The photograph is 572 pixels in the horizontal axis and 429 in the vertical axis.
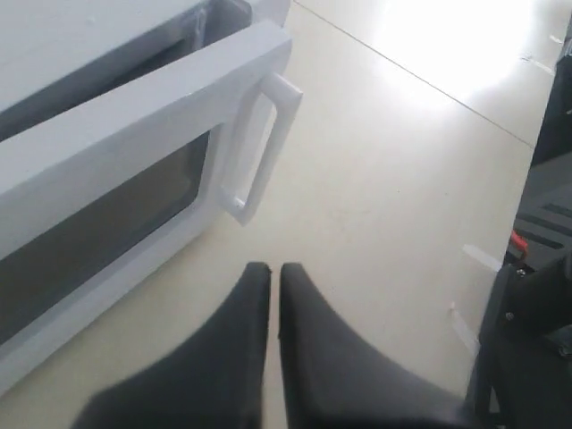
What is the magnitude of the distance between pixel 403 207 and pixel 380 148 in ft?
0.363

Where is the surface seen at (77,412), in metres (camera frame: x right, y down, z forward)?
(-0.181, 0.191, 0.389)

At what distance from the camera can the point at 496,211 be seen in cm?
68.3

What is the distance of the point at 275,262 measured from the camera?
0.527 meters

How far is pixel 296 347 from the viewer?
0.263 ft

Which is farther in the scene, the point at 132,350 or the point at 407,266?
the point at 407,266

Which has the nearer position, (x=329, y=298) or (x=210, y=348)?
(x=210, y=348)

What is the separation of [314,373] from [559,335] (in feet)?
1.915

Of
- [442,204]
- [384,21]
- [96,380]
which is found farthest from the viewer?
[384,21]

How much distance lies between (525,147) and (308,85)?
0.406 meters

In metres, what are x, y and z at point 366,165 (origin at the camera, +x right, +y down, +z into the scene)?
(0.125, -0.044, 0.664)

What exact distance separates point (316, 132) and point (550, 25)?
84.6 centimetres

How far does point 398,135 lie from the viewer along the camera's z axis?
72.4cm

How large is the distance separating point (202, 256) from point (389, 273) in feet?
0.777

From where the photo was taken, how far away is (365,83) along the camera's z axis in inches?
30.85

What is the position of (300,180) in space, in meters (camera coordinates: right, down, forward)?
(0.023, -0.020, 0.614)

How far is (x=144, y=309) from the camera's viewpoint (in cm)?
45.5

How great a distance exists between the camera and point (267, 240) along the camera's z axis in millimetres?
541

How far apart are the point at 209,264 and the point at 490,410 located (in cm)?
35.1

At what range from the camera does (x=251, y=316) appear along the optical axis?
0.086m

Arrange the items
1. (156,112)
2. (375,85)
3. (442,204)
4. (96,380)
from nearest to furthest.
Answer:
(156,112) < (96,380) < (442,204) < (375,85)

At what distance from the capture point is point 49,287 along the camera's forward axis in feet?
1.042

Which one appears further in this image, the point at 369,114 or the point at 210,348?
the point at 369,114
